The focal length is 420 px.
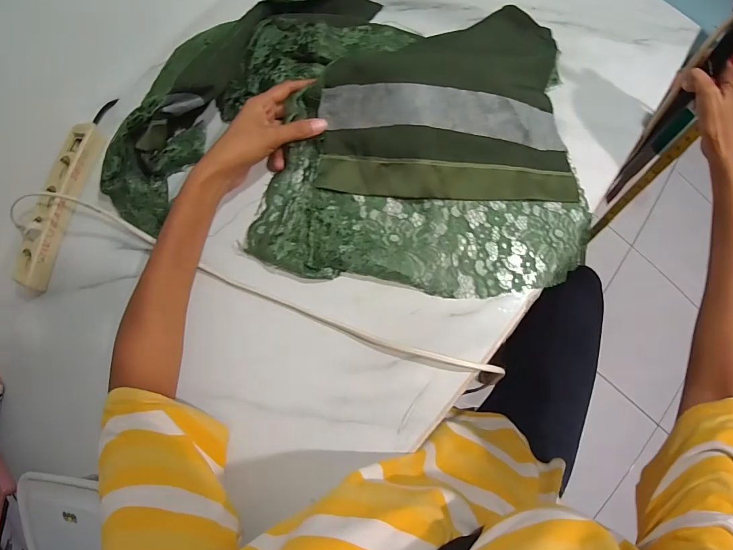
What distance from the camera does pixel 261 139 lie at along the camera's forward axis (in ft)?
1.21

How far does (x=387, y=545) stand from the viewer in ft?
0.71

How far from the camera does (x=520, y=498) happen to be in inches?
13.56

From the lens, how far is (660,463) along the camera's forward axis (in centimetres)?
27.0

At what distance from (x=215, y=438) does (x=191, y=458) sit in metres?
0.07

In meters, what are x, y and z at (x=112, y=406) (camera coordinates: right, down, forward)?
(-0.223, 0.107, 0.296)

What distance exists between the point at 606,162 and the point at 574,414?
0.37 m

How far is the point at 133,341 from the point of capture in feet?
1.09

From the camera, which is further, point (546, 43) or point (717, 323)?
point (546, 43)

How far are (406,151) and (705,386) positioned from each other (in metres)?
0.36

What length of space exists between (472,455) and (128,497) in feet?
1.07

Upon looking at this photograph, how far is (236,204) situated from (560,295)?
52.9 centimetres

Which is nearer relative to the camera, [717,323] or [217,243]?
[717,323]

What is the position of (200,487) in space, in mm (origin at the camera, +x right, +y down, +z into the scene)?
(-130, 156, 266)

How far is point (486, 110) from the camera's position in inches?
14.46

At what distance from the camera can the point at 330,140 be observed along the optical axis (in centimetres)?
40.7

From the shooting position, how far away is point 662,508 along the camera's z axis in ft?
0.70

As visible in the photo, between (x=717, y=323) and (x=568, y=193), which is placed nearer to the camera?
(x=717, y=323)

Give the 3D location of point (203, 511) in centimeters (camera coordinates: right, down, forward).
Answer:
(-12.4, 16.8, 24.9)

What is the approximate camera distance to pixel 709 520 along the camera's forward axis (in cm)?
16.4

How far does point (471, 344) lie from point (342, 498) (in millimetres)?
175
